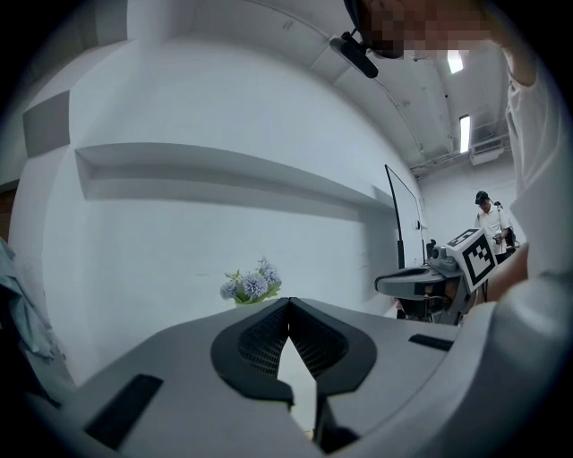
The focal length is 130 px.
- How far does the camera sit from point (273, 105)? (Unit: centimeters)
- 58.2 centimeters
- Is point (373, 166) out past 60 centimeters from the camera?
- Yes
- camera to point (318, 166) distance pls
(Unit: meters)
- 0.654 meters
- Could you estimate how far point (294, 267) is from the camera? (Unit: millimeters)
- 671 millimeters
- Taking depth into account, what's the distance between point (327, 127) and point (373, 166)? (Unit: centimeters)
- 65.4 centimeters
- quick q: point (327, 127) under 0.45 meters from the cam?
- No
